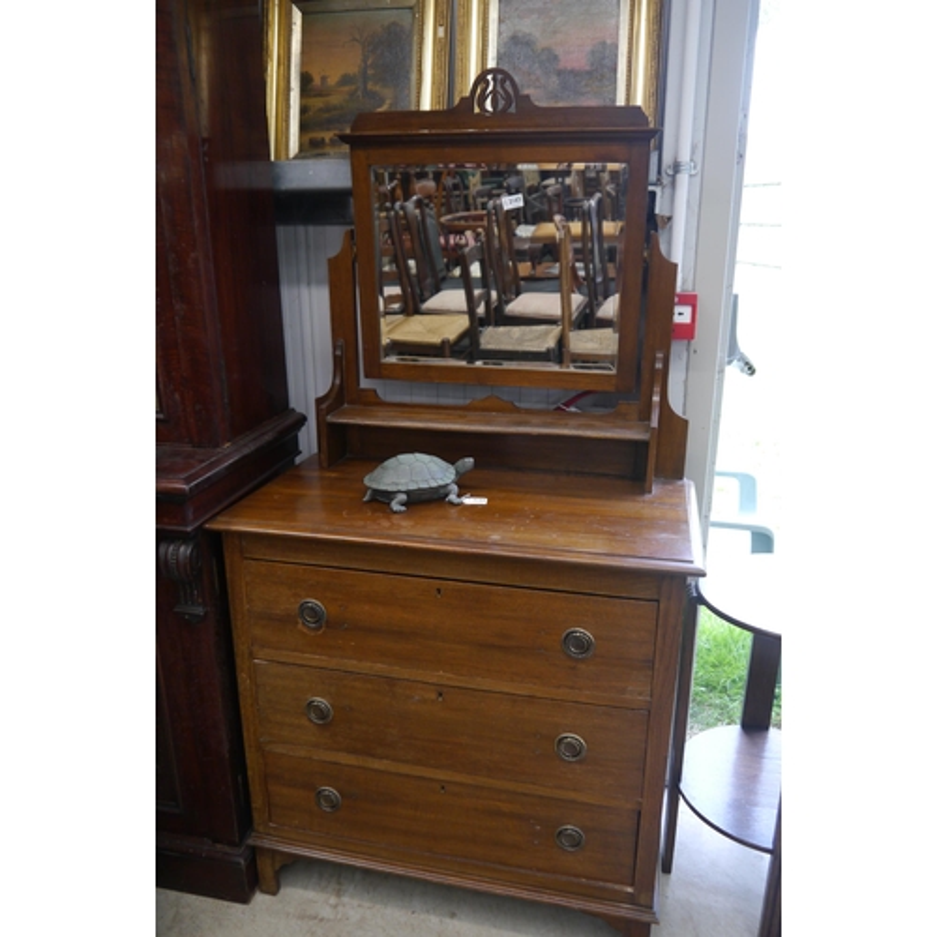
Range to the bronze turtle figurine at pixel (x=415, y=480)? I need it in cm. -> 204
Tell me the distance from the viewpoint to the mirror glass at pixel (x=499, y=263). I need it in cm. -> 216
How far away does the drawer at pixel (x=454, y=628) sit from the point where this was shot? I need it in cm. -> 197
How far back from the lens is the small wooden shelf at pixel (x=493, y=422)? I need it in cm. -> 219
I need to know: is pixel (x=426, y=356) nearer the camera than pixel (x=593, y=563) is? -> No
